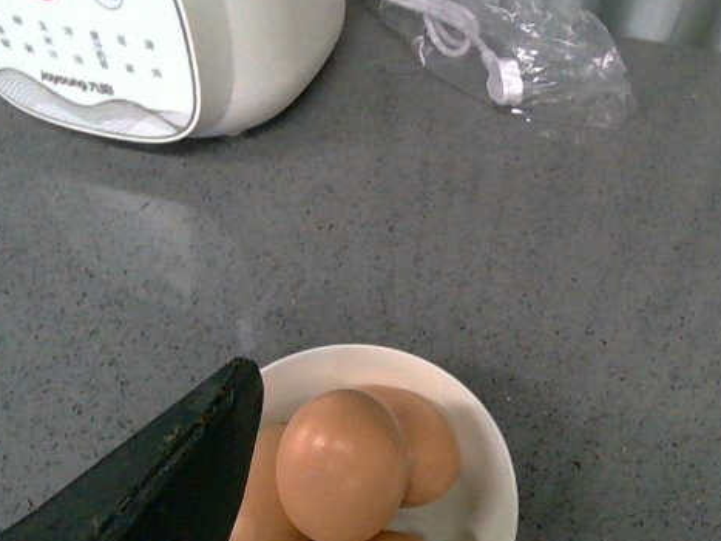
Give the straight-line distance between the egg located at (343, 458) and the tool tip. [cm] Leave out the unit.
10.4
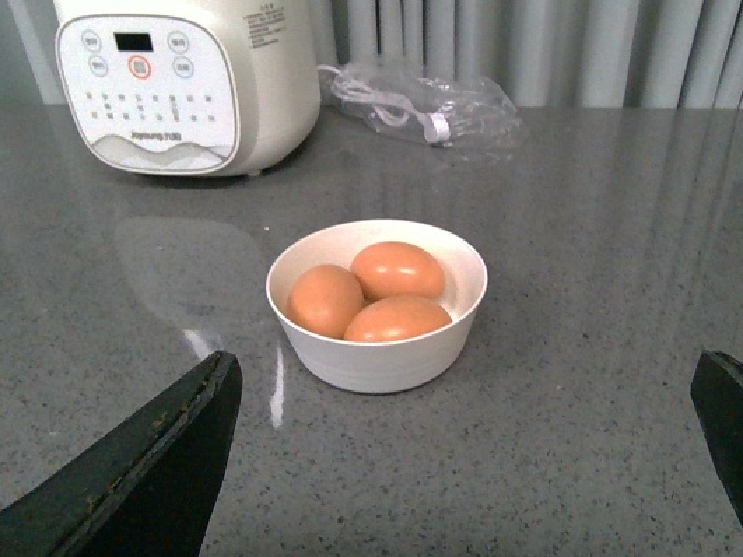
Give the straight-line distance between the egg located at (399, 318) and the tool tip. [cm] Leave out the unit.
17.8
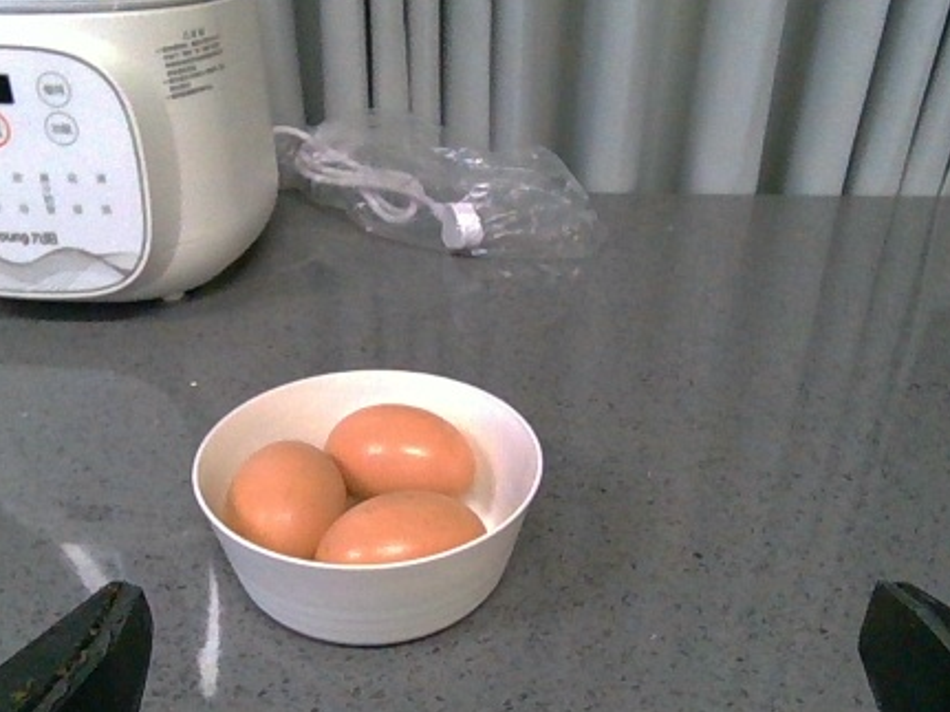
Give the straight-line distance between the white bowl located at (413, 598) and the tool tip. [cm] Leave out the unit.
17.4
